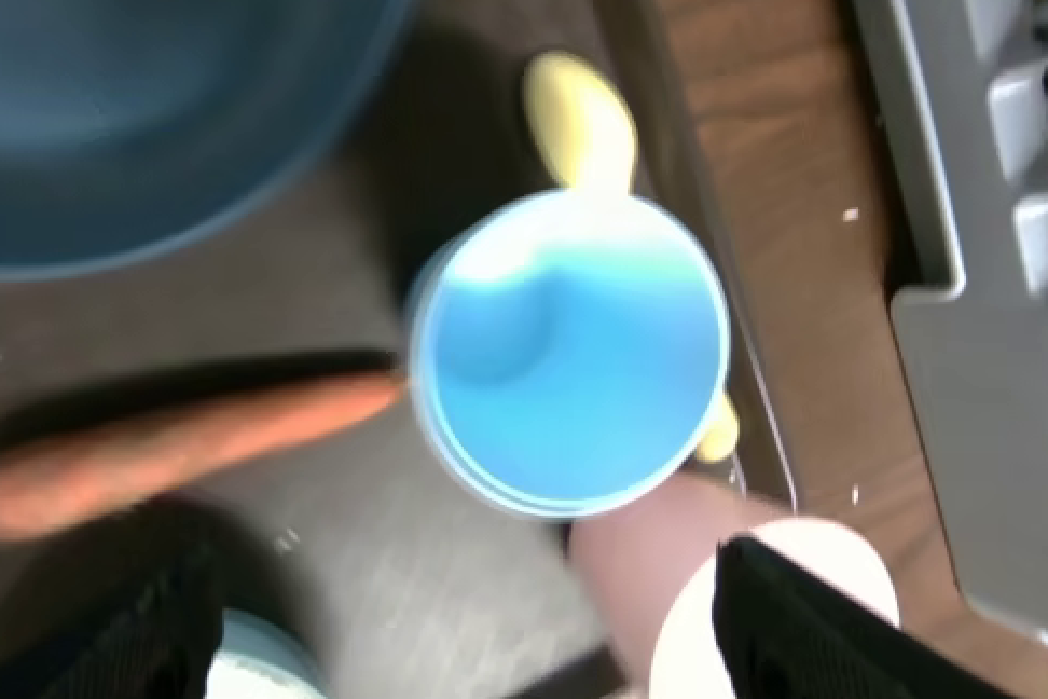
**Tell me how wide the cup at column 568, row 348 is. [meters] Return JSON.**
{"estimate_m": 0.076}

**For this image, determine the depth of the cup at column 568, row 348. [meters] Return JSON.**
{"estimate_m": 0.216}

